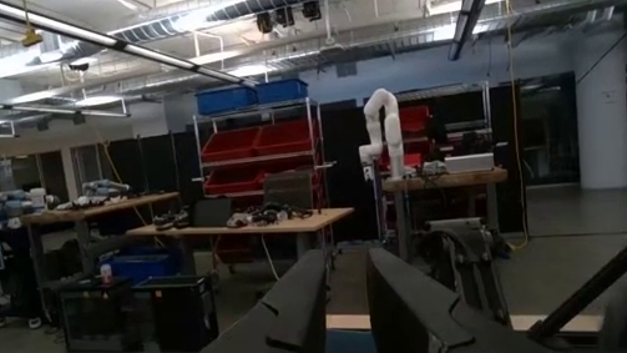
Hey, which is nearer the camera, the spot at [182, 14] or the spot at [582, 66]? the spot at [182, 14]
Quick one: depth of the spot at [466, 327]? ~0.2 feet
Estimate, in the real 3D scene, the distance from the spot at [582, 66] to the spot at [10, 147]. ~23.3 feet
What's the distance between the spot at [182, 14] and the spot at [323, 187]? ~6.7 feet
closer to camera: the spot at [323, 187] or the spot at [18, 90]? the spot at [323, 187]
Tell which is farther away: the spot at [10, 147] or the spot at [187, 26]. the spot at [10, 147]
